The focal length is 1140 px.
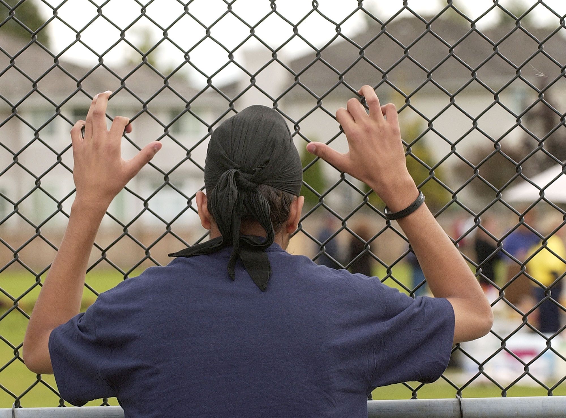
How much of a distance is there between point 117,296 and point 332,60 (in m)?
65.4

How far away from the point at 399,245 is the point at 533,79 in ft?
36.2

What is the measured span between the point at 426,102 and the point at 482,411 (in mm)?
56513

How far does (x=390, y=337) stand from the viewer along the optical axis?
281 cm

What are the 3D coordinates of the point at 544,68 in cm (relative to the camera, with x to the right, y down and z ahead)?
(1146, -615, 4994)

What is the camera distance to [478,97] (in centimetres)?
5691

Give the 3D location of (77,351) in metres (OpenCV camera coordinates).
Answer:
(-0.50, 0.35, 2.79)

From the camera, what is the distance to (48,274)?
311cm

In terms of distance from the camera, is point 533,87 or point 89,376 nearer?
point 89,376

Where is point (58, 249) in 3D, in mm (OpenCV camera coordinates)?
(-624, 112, 3176)

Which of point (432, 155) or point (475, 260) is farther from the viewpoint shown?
point (432, 155)

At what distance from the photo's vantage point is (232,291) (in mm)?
2652

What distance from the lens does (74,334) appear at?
282 cm

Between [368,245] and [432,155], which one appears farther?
[432,155]

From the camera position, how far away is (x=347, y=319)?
2.70 meters

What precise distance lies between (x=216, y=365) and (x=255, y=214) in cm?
39

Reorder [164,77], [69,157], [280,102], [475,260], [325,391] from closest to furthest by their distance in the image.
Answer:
[325,391], [164,77], [475,260], [280,102], [69,157]

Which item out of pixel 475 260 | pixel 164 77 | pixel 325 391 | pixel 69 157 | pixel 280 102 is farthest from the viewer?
pixel 69 157

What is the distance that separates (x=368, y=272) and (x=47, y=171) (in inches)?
646

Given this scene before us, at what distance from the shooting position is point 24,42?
57.0m

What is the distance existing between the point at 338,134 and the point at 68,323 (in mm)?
1288

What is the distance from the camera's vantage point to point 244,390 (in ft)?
8.53

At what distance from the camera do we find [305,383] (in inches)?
104
